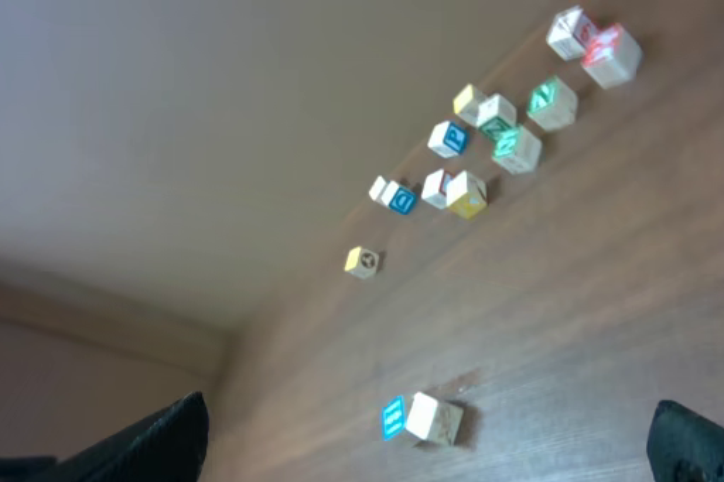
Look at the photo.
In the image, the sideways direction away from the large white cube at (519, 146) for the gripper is left.
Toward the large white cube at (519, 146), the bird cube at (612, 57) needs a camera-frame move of 6.3 cm left, 5.8 cm down and 5.5 cm forward.
